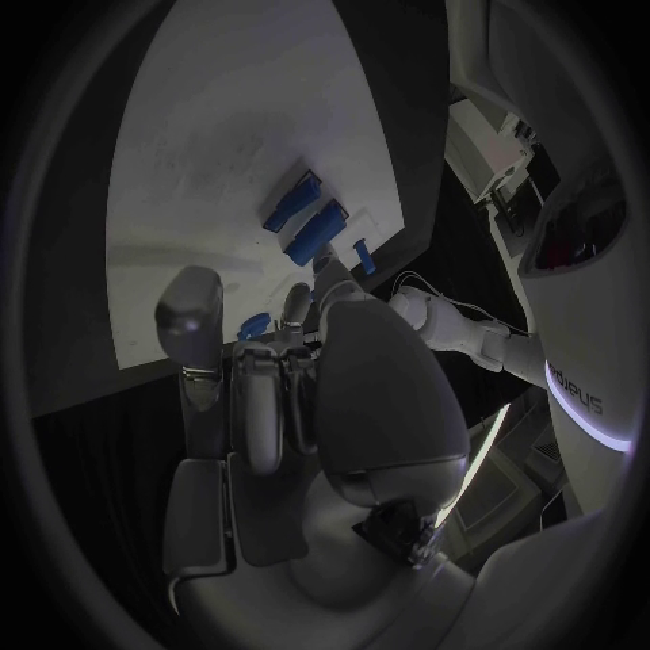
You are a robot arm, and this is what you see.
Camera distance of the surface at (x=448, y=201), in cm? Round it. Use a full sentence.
Seen from the camera, the surface at (x=448, y=201) lies at a depth of 91cm.
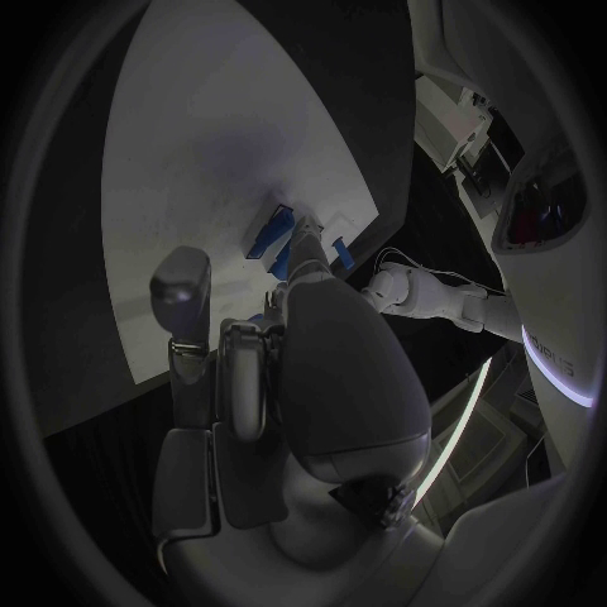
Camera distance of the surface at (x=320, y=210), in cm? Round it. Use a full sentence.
Seen from the camera, the surface at (x=320, y=210) lies at a depth of 19cm.
